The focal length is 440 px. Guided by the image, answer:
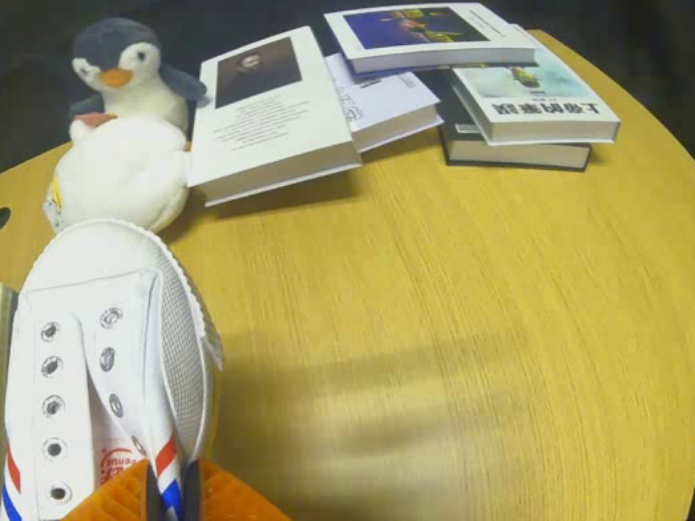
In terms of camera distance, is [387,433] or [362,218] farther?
[362,218]

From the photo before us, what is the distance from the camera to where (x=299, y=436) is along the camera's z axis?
48.4 cm

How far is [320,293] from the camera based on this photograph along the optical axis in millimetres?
582

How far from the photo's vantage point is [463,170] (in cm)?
65.2

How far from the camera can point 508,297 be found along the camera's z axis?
556 mm

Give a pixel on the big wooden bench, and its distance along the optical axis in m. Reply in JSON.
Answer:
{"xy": [480, 358], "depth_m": 0.517}

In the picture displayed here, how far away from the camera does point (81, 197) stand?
569 mm

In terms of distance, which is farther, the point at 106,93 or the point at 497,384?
the point at 106,93

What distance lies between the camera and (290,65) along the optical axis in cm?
67.9

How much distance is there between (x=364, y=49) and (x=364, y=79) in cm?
6.1

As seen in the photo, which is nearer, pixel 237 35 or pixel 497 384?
pixel 497 384

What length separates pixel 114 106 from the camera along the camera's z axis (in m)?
0.651

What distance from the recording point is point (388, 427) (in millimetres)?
483

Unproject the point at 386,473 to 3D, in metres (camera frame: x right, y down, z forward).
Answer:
(0.066, 0.272, 0.453)

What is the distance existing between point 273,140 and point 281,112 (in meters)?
0.066

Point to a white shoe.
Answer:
(108, 358)

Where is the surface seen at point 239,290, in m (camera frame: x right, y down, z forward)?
(-0.150, 0.048, 0.597)

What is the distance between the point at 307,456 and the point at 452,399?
0.189 meters

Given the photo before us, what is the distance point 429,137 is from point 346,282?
12.46 inches
